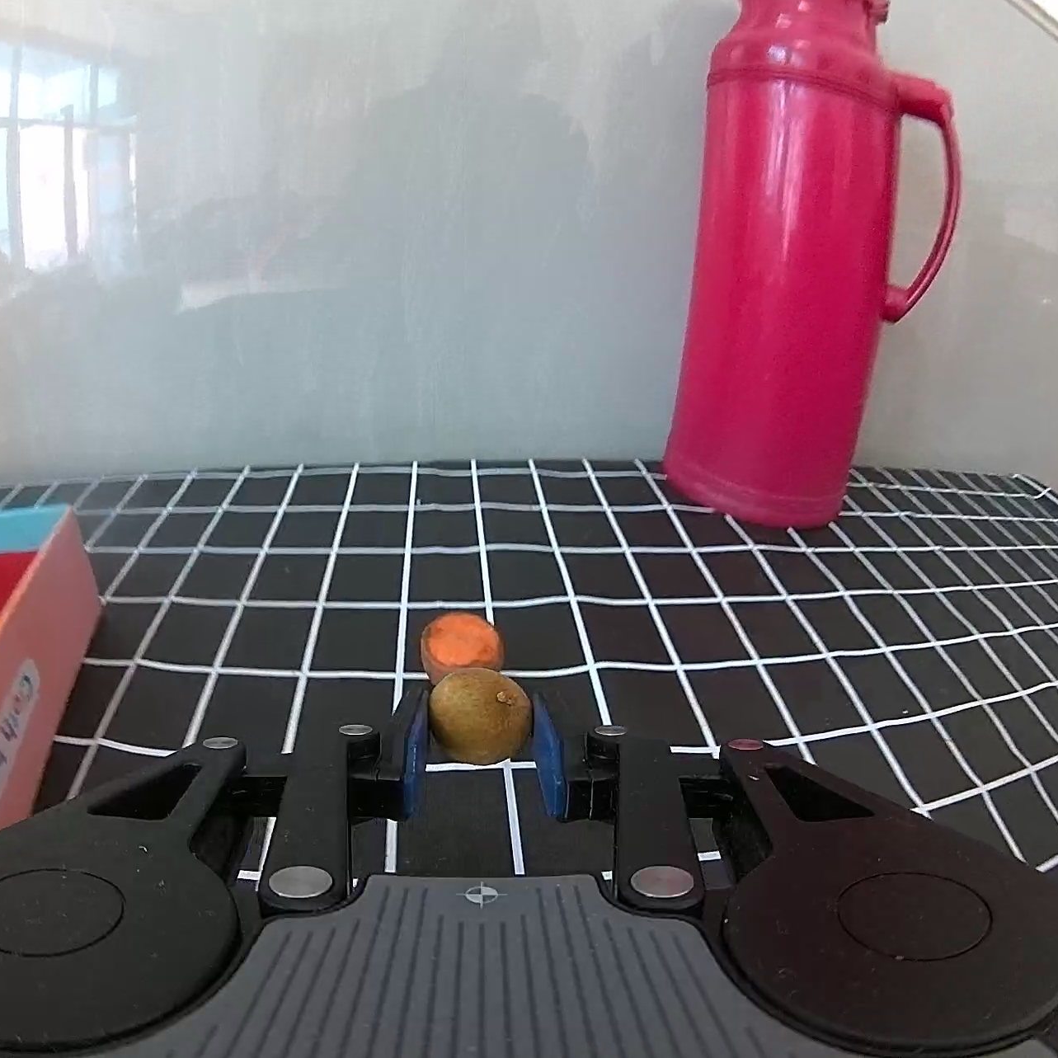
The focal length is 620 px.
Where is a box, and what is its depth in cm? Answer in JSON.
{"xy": [26, 672], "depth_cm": 17.7}
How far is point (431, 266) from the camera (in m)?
0.381
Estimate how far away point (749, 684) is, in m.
0.240
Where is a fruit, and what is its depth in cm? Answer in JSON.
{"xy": [457, 639], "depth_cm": 22.2}
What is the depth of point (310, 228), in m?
0.360
